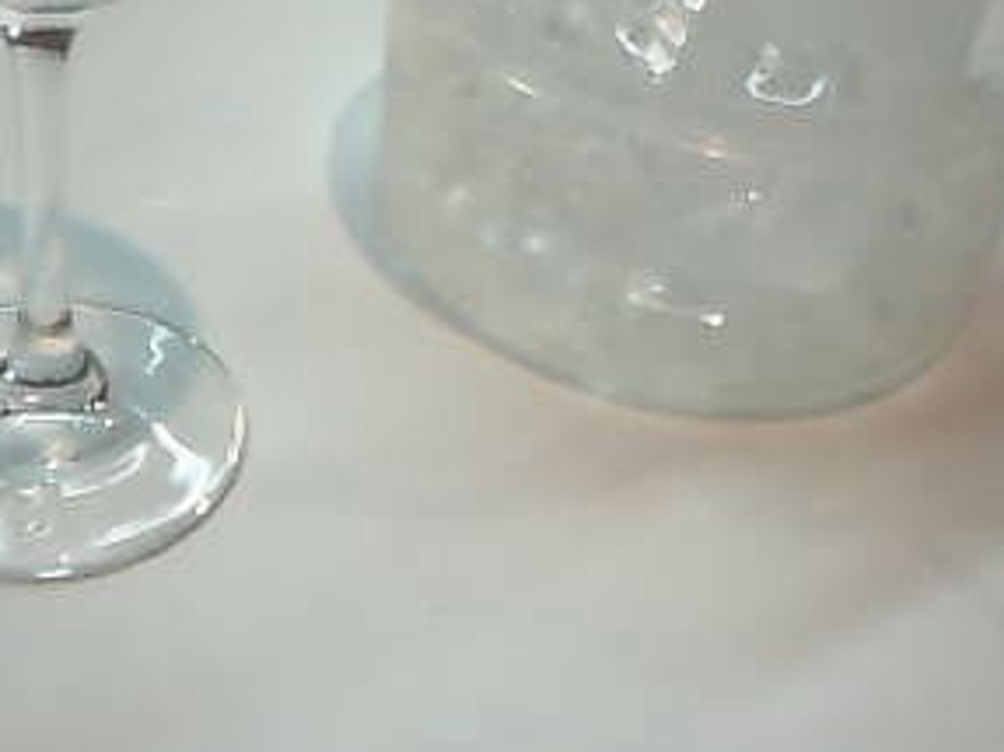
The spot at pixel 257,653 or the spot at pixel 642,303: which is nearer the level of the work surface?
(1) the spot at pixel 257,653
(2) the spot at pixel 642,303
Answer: (1) the spot at pixel 257,653
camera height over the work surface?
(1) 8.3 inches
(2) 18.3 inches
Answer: (1) 8.3 inches
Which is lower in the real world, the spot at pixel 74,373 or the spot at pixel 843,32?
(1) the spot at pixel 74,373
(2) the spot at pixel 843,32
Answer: (1) the spot at pixel 74,373
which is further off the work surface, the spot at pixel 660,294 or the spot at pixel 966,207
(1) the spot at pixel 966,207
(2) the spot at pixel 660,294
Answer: (1) the spot at pixel 966,207
